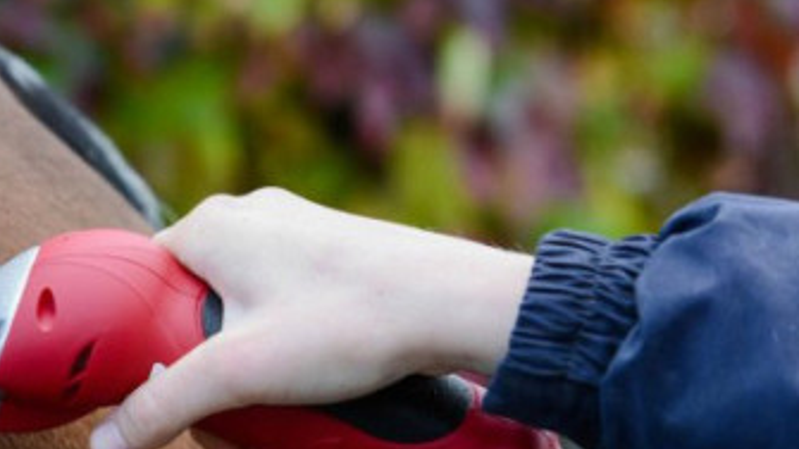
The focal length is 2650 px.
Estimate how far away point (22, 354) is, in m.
0.98
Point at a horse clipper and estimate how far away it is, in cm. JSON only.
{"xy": [103, 347], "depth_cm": 97.7}
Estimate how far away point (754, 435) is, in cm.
89.9
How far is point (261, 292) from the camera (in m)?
0.96
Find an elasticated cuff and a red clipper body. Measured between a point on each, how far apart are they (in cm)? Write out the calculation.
Elasticated cuff: pixel (568, 333), depth ~ 92.3 cm
Red clipper body: pixel (349, 440), depth ~ 97.1 cm
Offset in the image plane ~ 8.3 cm
Depth offset = 97.1 - 92.3 = 4.8 cm
Distance = sqrt(offset in the image plane**2 + depth offset**2) = sqrt(8.3**2 + 4.8**2) = 9.6 cm
